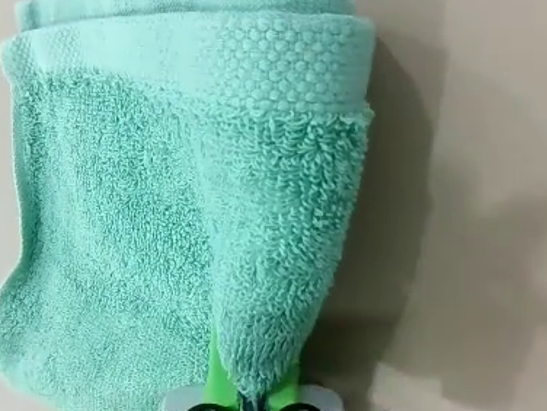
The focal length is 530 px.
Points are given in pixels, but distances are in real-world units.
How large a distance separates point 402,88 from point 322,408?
0.254ft

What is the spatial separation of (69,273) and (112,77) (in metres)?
0.083

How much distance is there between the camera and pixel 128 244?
16.7 cm

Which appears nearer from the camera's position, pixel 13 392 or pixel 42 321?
pixel 42 321

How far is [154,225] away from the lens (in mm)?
158

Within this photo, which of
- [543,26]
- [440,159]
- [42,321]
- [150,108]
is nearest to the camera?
[543,26]

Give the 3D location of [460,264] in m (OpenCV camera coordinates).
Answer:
(0.047, 0.015, 0.125)

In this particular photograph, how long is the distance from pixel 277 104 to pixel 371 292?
2.52 inches

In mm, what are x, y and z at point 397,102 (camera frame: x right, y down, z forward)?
(31, -25, 127)

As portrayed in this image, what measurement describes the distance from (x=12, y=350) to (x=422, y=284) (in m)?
0.176

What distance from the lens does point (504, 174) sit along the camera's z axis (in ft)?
0.374

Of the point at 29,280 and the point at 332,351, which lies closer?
the point at 332,351

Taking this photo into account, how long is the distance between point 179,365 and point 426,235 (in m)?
0.090

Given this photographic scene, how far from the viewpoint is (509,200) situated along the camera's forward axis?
0.114 meters

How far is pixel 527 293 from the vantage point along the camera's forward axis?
0.379ft

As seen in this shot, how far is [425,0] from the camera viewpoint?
4.56 inches

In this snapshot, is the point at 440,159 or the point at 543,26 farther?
the point at 440,159

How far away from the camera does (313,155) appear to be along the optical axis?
0.108 metres

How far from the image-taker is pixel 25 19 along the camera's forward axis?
0.182 m

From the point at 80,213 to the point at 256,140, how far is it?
0.320 feet

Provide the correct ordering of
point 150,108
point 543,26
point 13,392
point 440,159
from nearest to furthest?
point 543,26
point 440,159
point 150,108
point 13,392

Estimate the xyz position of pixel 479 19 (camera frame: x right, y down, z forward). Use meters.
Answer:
(0.048, -0.042, 0.109)

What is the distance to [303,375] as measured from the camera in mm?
165
